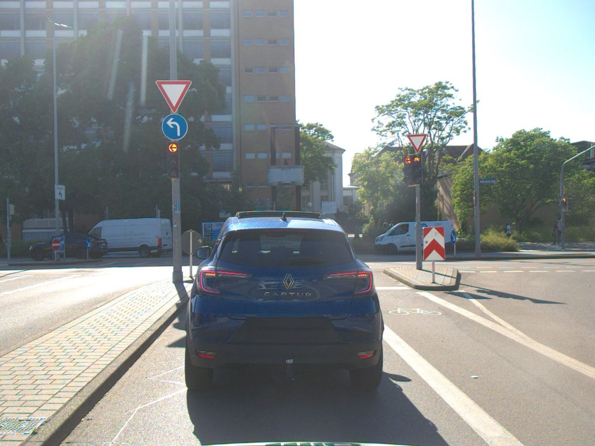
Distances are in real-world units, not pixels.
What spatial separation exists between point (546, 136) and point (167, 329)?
149 feet

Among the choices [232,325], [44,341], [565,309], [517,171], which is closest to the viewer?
[232,325]

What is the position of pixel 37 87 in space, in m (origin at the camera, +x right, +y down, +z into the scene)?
(-21.37, -10.63, 48.78)

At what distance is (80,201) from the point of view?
5037cm

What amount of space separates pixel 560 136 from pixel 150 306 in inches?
1702

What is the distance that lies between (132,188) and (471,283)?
40941 mm

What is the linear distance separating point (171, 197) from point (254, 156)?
69.1ft

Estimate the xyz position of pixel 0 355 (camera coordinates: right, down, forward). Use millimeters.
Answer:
(-3460, 1475, 6910)

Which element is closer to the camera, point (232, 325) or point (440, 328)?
point (232, 325)

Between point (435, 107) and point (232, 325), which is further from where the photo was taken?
point (435, 107)

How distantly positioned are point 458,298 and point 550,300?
175 cm

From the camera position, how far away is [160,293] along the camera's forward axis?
38.0ft

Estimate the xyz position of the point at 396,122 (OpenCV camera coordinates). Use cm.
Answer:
(1216, -1186, 7436)

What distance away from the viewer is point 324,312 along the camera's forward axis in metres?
4.98

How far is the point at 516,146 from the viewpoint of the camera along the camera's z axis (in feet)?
151

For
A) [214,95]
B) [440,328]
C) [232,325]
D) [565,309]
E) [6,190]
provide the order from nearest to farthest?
[232,325], [440,328], [565,309], [6,190], [214,95]

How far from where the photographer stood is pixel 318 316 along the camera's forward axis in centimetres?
498

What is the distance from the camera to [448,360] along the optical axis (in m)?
6.84

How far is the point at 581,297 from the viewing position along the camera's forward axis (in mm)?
12225

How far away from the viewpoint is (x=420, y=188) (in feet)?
128

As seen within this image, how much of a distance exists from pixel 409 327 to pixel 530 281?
24.9ft

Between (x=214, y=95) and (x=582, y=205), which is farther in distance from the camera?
(x=214, y=95)

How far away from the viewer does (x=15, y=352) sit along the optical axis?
641 cm
